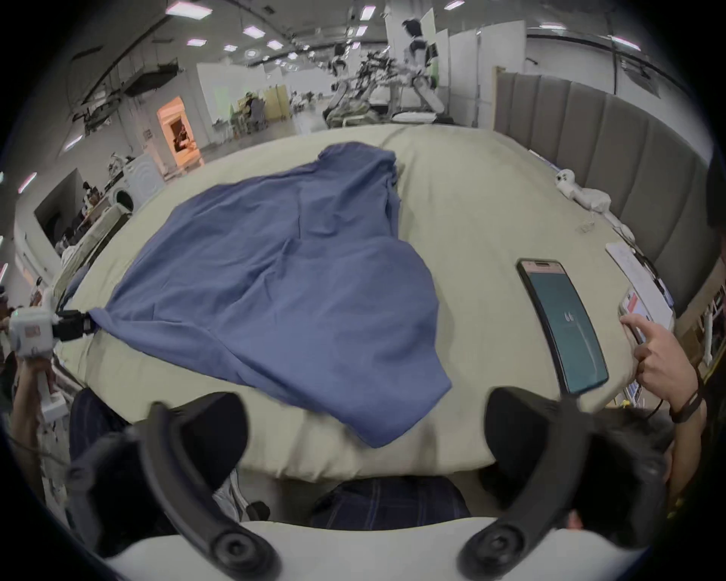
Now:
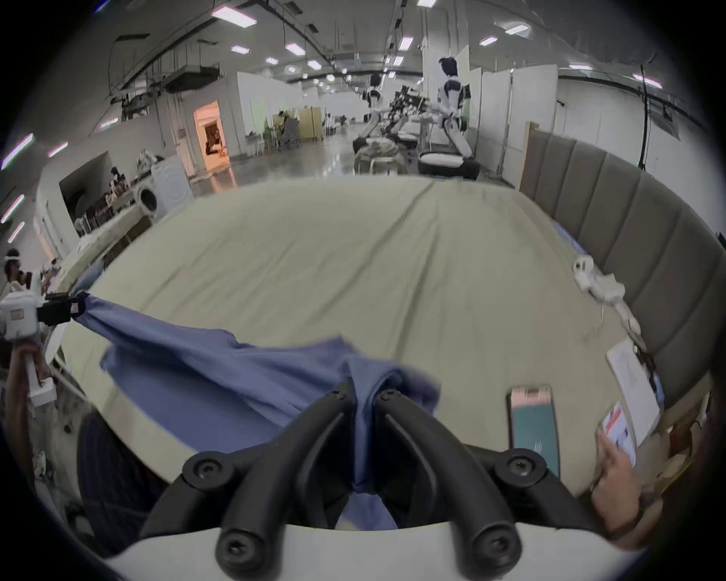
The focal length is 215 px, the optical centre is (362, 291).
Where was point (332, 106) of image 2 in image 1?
[298, 84]
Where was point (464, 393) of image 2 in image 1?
[470, 264]
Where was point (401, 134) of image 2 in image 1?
[371, 100]
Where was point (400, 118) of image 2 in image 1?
[369, 84]
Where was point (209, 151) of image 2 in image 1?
[177, 147]
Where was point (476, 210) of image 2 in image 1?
[451, 141]
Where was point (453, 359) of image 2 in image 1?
[449, 237]
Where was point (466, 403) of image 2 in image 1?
[475, 273]
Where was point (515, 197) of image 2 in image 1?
[488, 133]
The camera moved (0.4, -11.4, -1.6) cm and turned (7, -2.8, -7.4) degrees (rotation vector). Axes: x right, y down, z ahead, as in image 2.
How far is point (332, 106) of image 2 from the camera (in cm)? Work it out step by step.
In image 1: (298, 84)
Lens distortion: too large to triangulate
Estimated depth ≈ 543.4 cm
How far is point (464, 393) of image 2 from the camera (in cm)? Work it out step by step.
In image 1: (470, 264)
Lens distortion: too large to triangulate
Estimated depth ≈ 22.9 cm
